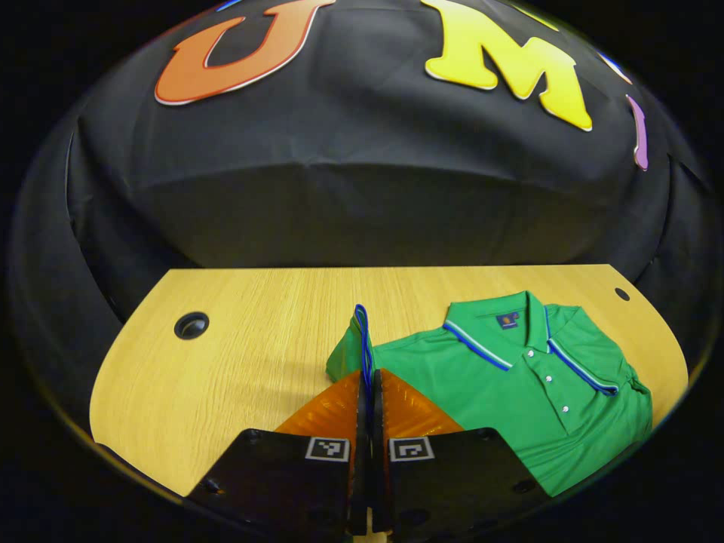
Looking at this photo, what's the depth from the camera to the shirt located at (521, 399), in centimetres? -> Approximately 17 centimetres.
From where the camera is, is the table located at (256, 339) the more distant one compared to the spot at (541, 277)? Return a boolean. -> False
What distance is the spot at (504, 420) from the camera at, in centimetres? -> 15 centimetres or so.
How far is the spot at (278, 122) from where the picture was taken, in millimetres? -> The depth is 234 millimetres.
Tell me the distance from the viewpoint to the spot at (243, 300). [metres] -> Around 0.29 metres.
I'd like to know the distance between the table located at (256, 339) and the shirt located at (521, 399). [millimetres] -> 285 millimetres
